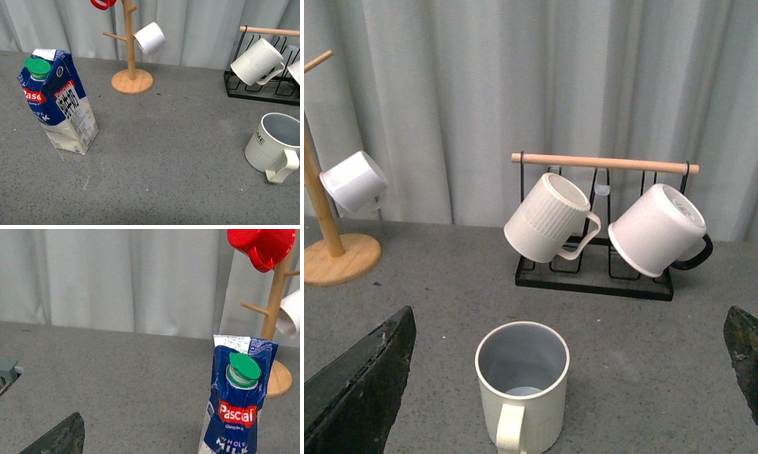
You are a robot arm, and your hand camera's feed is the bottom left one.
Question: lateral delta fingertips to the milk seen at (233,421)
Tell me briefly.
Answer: Best guess: 0.037 metres right.

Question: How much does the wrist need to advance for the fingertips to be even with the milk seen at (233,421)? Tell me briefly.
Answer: 0.141 metres forward.

